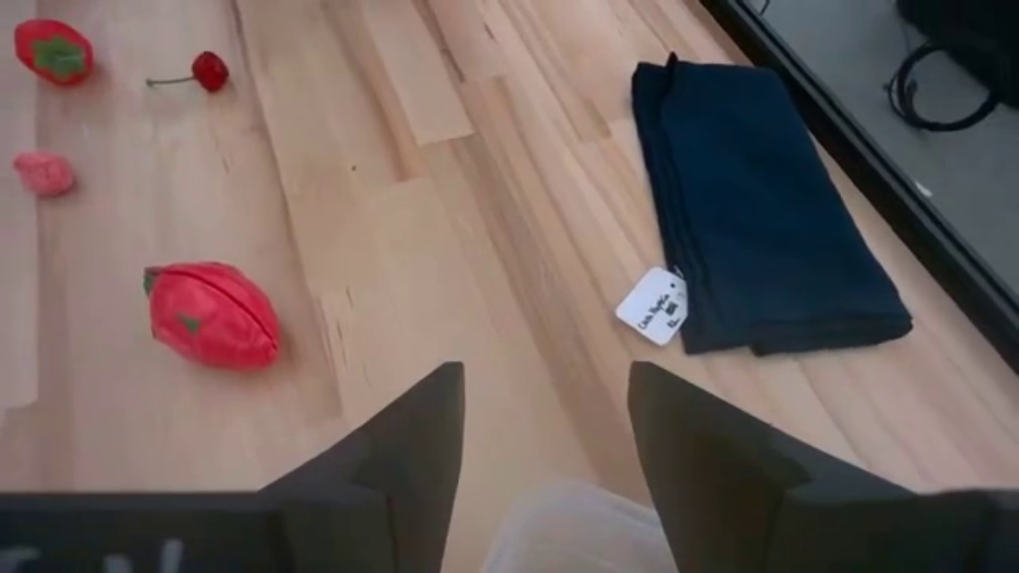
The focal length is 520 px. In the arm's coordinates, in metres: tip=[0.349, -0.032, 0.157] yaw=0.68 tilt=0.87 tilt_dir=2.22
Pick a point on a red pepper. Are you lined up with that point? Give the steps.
Red pepper: pixel (51, 46)
Going straight down, the gripper lands at: (511, 493)
Offset right in the image ≈ -0.302 m
Offset up in the image ≈ 0.263 m
Image right, in the arm's axes = (cos(yaw), sin(yaw)) = (cos(0.68), sin(0.68)) = (0.778, 0.629)
Image up, in the arm's axes = (-sin(yaw), cos(yaw)) = (-0.629, 0.778)
Move = offset right × image right + offset up × image up = -0.302 × (0.778, 0.629) + 0.263 × (-0.629, 0.778) = (-0.400, 0.015) m
New position = tip + move = (0.349, -0.032) + (-0.400, 0.015) = (-0.051, -0.017) m
Length of the move = √((-0.400)² + 0.015²) = 0.400 m
Lined up (within 0.02 m)? 0.400 ≥ 0.02, so no
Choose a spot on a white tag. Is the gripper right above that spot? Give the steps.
White tag: pixel (653, 309)
Going straight down, the gripper lands at: (511, 493)
Offset right in the image ≈ 0.085 m
Offset up in the image ≈ 0.104 m
Image right, in the arm's axes = (cos(yaw), sin(yaw)) = (cos(0.68), sin(0.68)) = (0.778, 0.629)
Image up, in the arm's axes = (-sin(yaw), cos(yaw)) = (-0.629, 0.778)
Move = offset right × image right + offset up × image up = 0.085 × (0.778, 0.629) + 0.104 × (-0.629, 0.778) = (0.001, 0.134) m
New position = tip + move = (0.349, -0.032) + (0.001, 0.134) = (0.350, 0.102) m
Length of the move = √(0.001² + 0.134²) = 0.134 m
Lined up (within 0.02 m)? 0.134 ≥ 0.02, so no
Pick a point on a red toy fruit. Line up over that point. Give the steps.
Red toy fruit: pixel (210, 309)
Going straight down, the gripper lands at: (511, 493)
Offset right in the image ≈ -0.146 m
Offset up in the image ≈ 0.073 m
Image right, in the arm's axes = (cos(yaw), sin(yaw)) = (cos(0.68), sin(0.68)) = (0.778, 0.629)
Image up, in the arm's axes = (-sin(yaw), cos(yaw)) = (-0.629, 0.778)
Move = offset right × image right + offset up × image up = -0.146 × (0.778, 0.629) + 0.073 × (-0.629, 0.778) = (-0.160, -0.035) m
New position = tip + move = (0.349, -0.032) + (-0.160, -0.035) = (0.189, -0.067) m
Length of the move = √((-0.160)² + (-0.035)²) = 0.164 m
Already lined up (within 0.02 m)? 0.164 ≥ 0.02, so no
